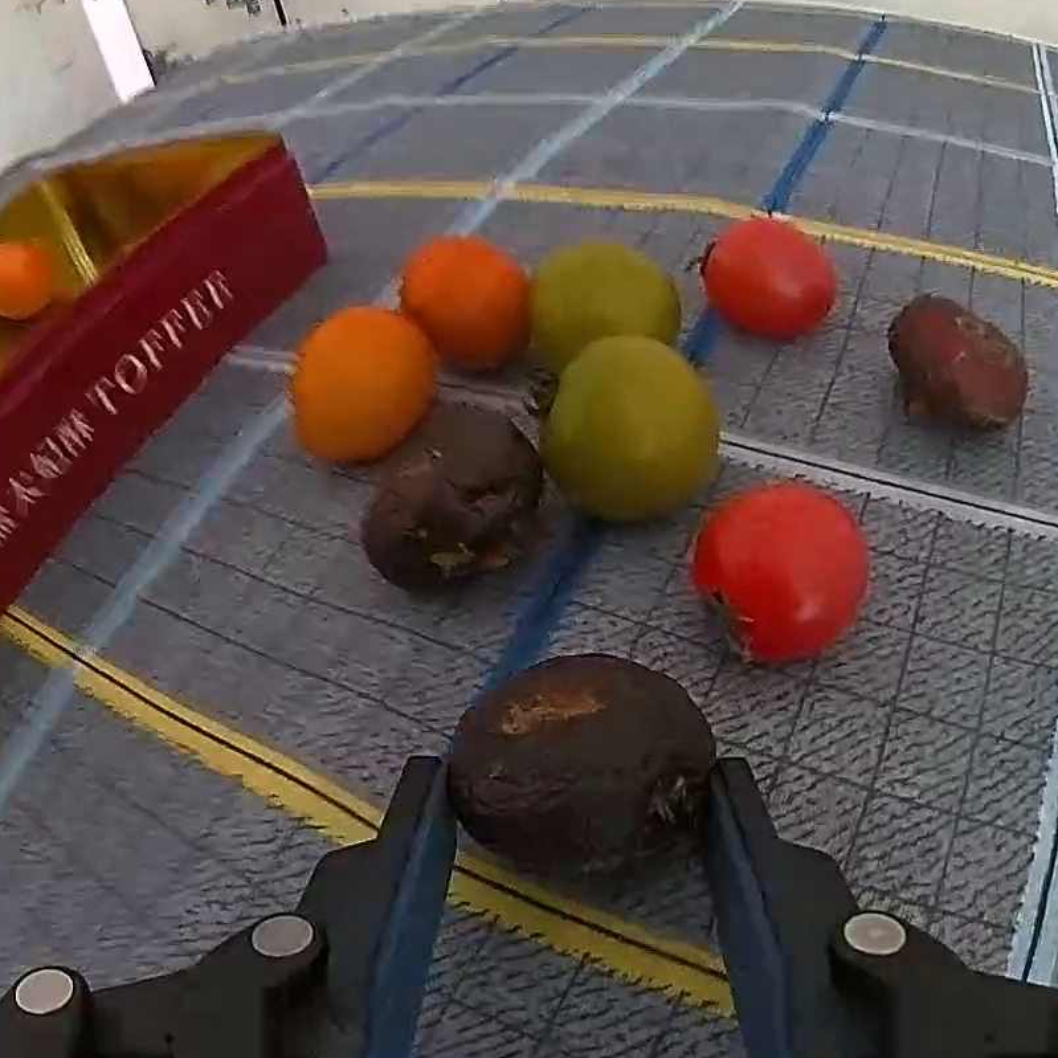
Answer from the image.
Input: When the orange at pixel (364, 368) is dragged toward the photo's centre, which side of it leads, left or right?
Output: right
Input: If the camera may only move in a straight line, which of the dark fruit at pixel (577, 769) or the orange at pixel (364, 368) is the shorter trip to bump?
Output: the dark fruit
Input: If the camera were pointing due south, would the orange at pixel (364, 368) be east or west of the dark fruit at pixel (577, 769)?
Output: east
